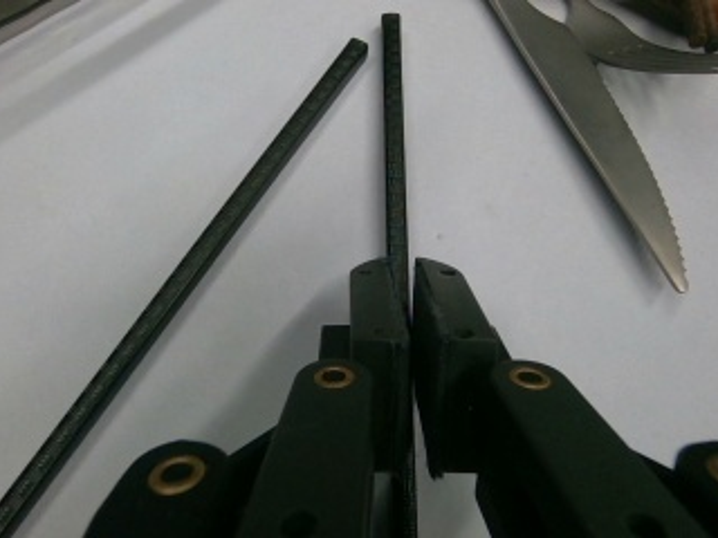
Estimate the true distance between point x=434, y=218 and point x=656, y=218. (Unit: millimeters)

58

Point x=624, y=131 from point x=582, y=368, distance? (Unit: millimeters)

73

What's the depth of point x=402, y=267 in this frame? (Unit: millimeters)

103

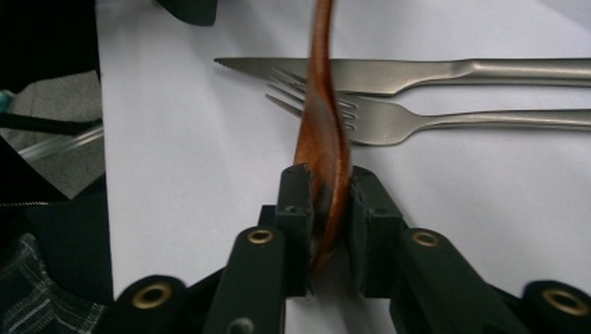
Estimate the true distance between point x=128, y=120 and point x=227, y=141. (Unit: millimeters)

66

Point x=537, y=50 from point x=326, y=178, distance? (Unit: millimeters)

122

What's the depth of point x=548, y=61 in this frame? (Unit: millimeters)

125

